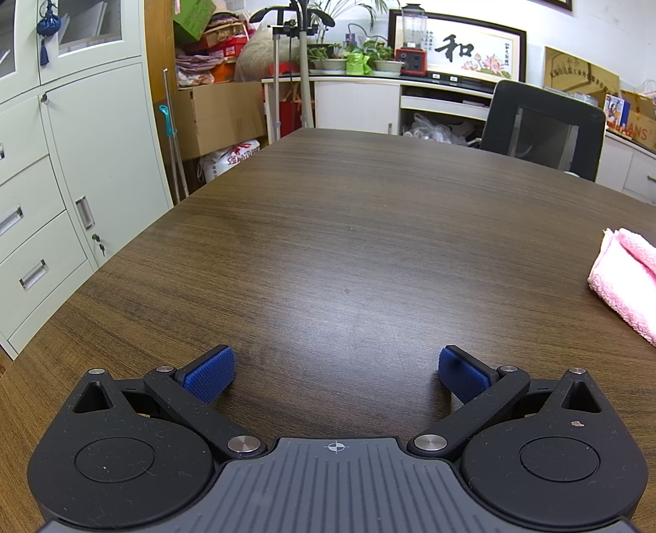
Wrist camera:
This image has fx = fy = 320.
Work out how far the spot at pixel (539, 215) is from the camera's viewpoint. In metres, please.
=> Approx. 0.283 m.
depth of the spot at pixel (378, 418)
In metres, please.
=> Approx. 0.126 m.
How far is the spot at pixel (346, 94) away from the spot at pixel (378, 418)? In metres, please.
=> Approx. 1.495 m.
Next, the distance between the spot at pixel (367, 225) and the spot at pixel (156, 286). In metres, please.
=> Approx. 0.172 m.
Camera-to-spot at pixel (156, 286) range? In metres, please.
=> Approx. 0.199 m.
